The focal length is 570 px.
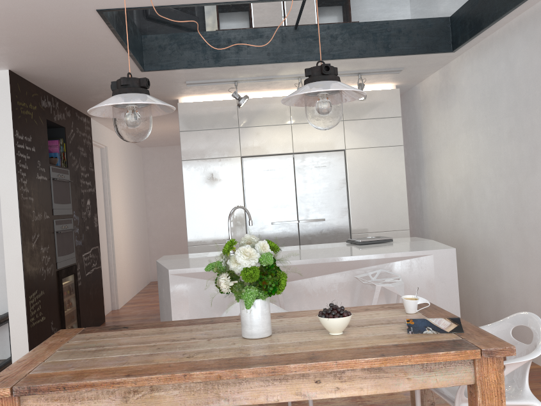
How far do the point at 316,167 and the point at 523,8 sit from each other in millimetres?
2711

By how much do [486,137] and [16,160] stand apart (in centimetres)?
381

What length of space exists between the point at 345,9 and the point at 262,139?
189 cm

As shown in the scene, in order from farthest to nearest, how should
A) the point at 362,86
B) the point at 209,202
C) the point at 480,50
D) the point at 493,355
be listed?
the point at 209,202 > the point at 362,86 > the point at 480,50 > the point at 493,355

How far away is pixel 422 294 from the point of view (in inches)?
167

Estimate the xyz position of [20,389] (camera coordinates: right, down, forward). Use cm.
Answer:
(-86, 64, 194)

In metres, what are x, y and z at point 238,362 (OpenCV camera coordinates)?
(-0.12, 0.58, 2.07)

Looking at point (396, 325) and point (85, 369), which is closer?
point (85, 369)

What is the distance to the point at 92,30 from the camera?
145 inches

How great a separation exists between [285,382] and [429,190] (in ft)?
15.0

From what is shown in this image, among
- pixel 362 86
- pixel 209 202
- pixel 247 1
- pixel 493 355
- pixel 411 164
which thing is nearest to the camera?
pixel 493 355

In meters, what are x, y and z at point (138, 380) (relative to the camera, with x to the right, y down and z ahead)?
(-0.46, 0.62, 1.96)

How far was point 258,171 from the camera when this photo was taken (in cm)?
609

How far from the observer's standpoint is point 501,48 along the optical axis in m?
4.35

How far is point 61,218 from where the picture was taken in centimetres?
551

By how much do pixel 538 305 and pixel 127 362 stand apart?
3.11 m

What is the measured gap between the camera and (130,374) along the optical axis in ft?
6.54

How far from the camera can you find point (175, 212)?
34.8ft

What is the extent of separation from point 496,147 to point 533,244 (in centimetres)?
88

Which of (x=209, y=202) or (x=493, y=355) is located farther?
(x=209, y=202)

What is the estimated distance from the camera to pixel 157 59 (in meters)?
4.82

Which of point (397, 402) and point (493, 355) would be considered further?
point (397, 402)

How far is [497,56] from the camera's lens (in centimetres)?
443
